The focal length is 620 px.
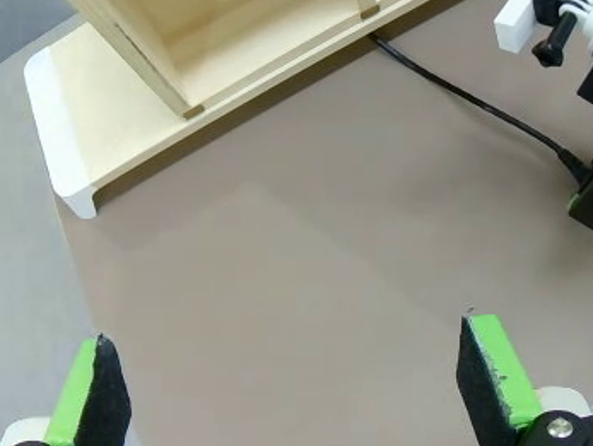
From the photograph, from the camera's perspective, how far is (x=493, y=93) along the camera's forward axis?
22.34 inches

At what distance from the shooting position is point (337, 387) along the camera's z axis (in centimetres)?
53.0

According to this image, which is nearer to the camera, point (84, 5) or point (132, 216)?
point (84, 5)

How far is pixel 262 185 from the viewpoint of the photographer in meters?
0.600

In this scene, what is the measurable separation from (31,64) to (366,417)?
518 millimetres

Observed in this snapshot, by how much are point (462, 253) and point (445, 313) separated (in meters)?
0.056

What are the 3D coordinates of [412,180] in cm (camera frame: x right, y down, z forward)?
(10.7, -3.9, 56.4)

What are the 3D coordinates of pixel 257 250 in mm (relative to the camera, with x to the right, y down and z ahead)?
(-37, 26, 583)

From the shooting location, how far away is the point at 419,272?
1.774ft

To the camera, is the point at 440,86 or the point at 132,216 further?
the point at 132,216

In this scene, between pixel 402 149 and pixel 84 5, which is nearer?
pixel 84 5

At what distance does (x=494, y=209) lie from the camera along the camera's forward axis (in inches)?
21.19

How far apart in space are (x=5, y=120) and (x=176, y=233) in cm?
144.4

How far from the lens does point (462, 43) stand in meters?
0.589

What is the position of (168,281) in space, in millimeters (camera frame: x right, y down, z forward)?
(-125, 58, 597)

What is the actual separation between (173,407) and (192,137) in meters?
0.273

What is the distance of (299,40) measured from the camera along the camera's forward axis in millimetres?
553

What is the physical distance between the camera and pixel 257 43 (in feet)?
1.849

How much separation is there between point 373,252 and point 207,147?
203 mm

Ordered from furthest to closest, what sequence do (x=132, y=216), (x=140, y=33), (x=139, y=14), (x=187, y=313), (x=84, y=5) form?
(x=132, y=216)
(x=187, y=313)
(x=139, y=14)
(x=140, y=33)
(x=84, y=5)

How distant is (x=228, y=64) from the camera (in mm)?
565

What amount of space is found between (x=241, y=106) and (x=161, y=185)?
0.116 meters

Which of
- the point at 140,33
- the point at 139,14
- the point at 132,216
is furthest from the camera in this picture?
the point at 132,216
